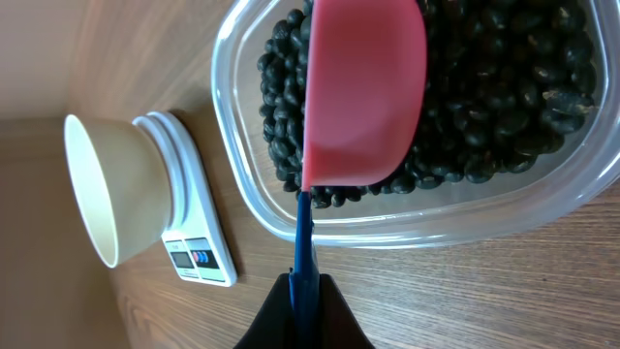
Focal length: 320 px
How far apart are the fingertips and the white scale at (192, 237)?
Estimated at 31 cm.
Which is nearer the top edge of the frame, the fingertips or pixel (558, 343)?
The fingertips are closer to the top edge than pixel (558, 343).
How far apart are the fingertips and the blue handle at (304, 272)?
Estimated at 2 cm.
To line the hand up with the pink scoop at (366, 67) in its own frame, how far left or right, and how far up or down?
It's 2 cm right and 6 cm up.
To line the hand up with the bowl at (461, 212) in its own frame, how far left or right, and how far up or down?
Move 5 cm right and 2 cm up.
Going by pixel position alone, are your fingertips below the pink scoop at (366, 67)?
Yes.
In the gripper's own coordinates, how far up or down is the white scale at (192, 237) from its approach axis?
Go 15 cm down.
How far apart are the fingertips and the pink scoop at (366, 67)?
Estimated at 7 cm.
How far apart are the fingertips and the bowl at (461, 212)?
Estimated at 5 cm.
